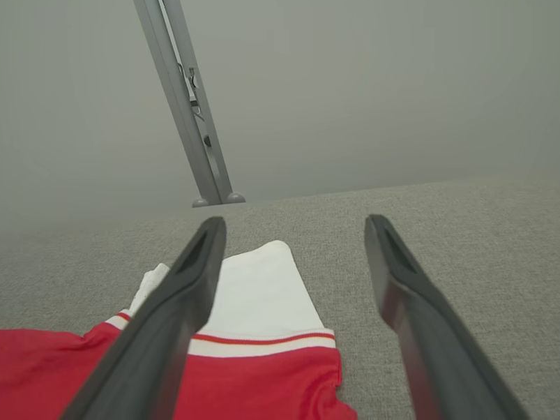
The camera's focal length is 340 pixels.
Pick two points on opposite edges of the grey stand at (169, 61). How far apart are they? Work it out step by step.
True span ≈ 7.4 cm
Opposite edges: (155, 66), (194, 54)
Span in the image = √((194 - 155)² + (66 - 54)²) = 41 px
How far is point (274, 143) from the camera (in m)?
0.674
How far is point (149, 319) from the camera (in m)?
0.071
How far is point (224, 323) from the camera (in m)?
0.233
